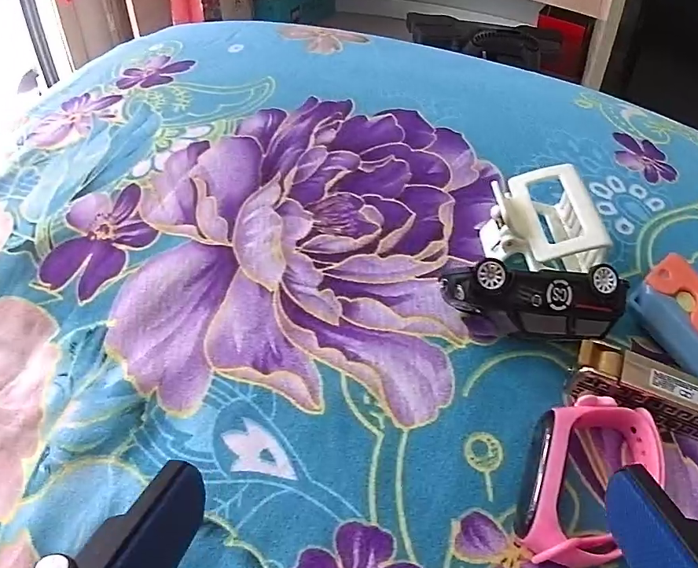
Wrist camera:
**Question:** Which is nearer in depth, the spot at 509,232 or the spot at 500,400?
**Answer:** spot at 500,400

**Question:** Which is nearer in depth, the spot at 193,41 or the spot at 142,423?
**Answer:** spot at 142,423

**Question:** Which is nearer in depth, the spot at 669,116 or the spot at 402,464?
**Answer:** spot at 402,464

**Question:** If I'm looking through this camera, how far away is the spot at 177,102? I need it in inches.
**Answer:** 12.4

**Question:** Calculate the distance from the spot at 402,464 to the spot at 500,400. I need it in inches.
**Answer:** 1.7

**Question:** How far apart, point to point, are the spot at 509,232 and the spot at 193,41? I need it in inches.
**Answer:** 13.8

